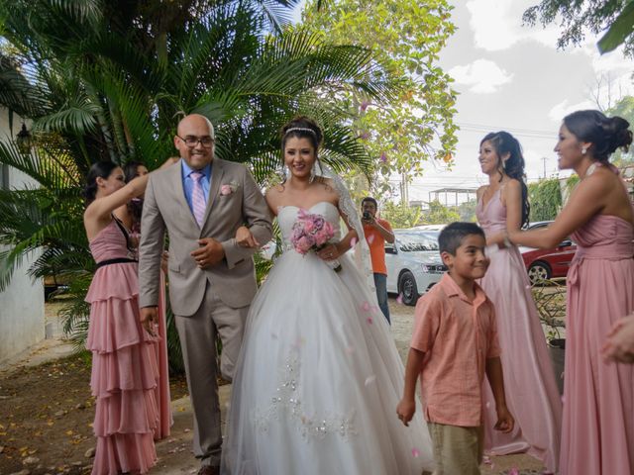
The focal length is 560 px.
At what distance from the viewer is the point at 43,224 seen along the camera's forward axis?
660cm

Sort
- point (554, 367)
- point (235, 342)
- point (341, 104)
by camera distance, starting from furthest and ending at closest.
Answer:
point (341, 104) > point (554, 367) > point (235, 342)

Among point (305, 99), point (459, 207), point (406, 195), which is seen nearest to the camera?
point (305, 99)

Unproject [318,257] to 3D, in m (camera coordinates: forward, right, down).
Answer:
(3.57, 0.01, 0.13)

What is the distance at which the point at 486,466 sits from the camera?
3.64 m

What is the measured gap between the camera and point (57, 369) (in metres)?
8.37

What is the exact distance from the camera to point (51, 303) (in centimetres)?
1666

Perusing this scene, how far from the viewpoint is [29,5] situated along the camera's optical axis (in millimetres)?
6402

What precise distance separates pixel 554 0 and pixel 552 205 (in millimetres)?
13928

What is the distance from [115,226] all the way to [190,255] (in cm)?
97

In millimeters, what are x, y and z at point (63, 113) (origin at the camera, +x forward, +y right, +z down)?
(5812, -2623, -1288)

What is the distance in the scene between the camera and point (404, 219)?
65.2 feet

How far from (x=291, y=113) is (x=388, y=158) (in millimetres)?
6615

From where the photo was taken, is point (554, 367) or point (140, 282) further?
point (554, 367)

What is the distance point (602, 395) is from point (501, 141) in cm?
190

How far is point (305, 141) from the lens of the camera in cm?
366

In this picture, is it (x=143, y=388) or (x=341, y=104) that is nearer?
(x=143, y=388)

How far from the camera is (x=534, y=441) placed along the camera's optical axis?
12.0 feet

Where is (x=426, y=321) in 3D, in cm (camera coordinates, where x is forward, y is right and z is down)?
(244, 48, 36)

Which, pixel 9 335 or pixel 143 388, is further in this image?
pixel 9 335

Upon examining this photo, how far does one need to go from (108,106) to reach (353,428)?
5269 mm

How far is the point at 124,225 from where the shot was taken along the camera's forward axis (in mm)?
4293

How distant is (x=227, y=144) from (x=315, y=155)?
315 centimetres
